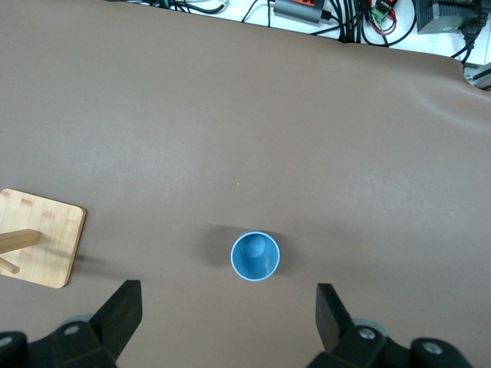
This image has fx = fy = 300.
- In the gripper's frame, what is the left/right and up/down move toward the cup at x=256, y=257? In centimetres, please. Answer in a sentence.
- In gripper coordinates, pointing the fingers straight at the cup at x=256, y=257 calls for a shift of 2.6 centimetres to the right and 10.8 centimetres down.
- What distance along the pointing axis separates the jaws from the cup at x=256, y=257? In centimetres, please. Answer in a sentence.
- The gripper's remaining advance to be level with the cup at x=256, y=257 is 39.6 centimetres.
